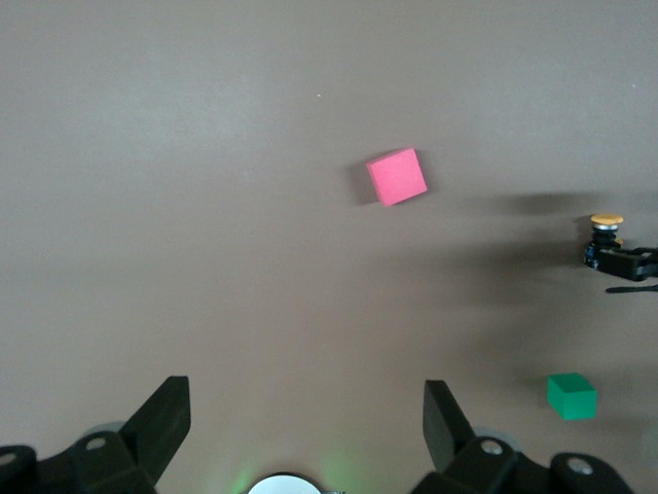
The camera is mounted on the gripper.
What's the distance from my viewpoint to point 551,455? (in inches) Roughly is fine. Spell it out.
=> twenty-seven inches
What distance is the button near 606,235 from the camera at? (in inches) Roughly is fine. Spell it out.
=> twenty-two inches
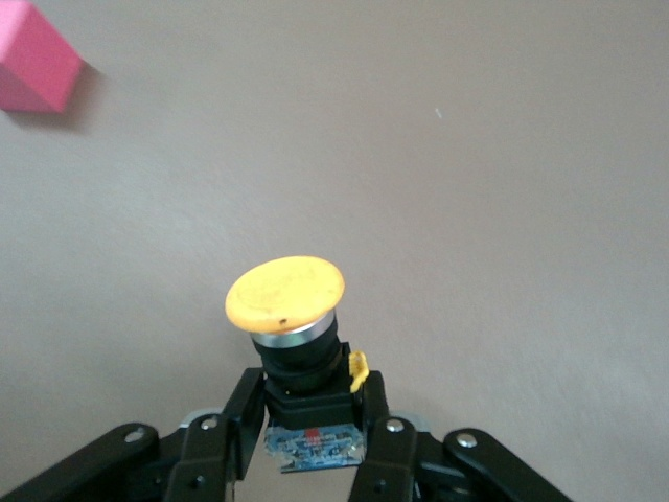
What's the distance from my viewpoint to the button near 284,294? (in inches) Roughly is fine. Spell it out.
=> five inches
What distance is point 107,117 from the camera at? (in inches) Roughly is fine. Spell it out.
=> thirteen inches
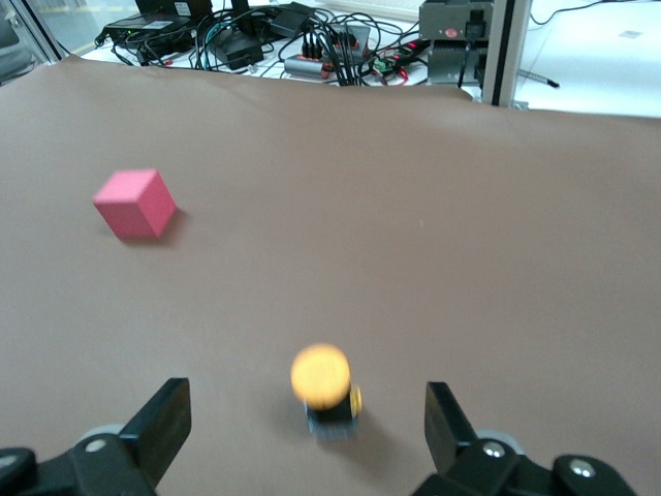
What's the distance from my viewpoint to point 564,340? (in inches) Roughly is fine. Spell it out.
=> thirteen inches
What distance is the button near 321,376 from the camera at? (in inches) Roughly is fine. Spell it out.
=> ten inches
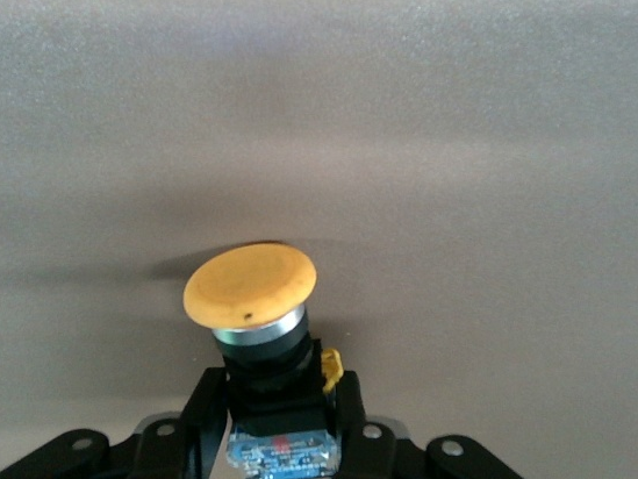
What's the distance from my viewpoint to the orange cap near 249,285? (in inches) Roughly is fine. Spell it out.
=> five inches
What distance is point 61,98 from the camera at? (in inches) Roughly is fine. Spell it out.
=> five inches
